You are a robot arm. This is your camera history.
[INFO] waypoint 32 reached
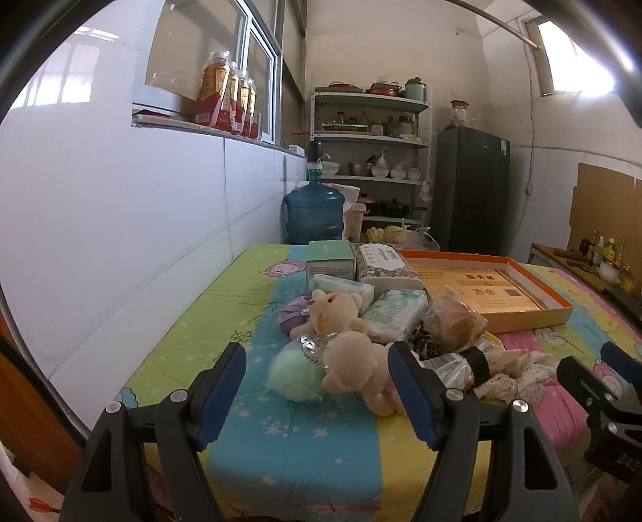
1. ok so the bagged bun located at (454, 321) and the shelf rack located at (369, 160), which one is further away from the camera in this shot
The shelf rack is the farther one.
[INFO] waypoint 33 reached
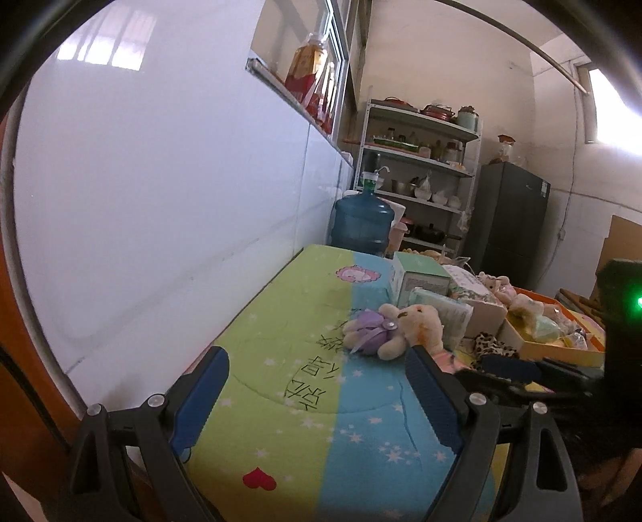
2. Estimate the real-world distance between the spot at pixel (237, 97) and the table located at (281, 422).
Just about 263 mm.
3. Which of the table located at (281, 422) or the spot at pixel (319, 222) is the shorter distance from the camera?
The nearer one is the table located at (281, 422).
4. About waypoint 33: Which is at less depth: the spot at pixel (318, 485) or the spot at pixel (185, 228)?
The spot at pixel (318, 485) sits closer.
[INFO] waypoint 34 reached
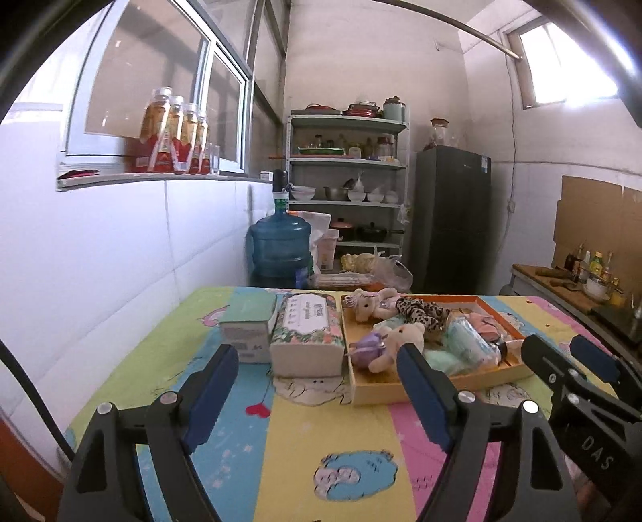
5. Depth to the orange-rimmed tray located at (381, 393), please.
It's about 235 mm away.
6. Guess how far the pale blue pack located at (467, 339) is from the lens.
Depth: 256 mm.
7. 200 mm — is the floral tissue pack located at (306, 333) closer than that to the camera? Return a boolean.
False
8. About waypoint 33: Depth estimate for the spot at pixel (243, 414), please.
Close to 151 mm.
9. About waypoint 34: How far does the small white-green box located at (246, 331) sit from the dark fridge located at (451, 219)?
About 1926 mm, straight-line.
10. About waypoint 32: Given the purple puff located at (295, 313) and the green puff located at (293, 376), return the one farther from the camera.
Looks like the purple puff.
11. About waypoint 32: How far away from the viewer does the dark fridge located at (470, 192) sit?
Maybe 1628 mm.
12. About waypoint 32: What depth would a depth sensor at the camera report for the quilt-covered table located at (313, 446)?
Maybe 158 mm.
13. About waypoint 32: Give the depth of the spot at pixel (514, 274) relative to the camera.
I'd say 428 mm.
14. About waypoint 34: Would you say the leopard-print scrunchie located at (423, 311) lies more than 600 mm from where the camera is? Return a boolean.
False
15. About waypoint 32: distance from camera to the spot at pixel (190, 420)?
The depth is 62 mm.
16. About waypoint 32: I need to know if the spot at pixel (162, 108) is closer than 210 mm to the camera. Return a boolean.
False
